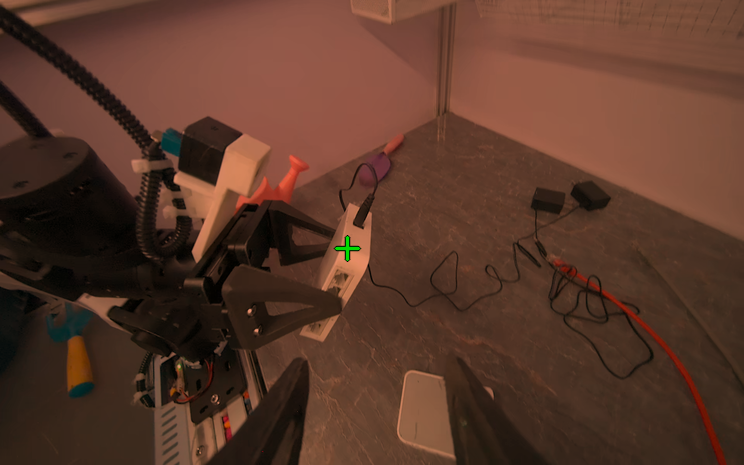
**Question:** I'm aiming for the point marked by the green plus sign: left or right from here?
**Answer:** Left.

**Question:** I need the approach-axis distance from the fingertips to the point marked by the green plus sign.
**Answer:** 97 millimetres.

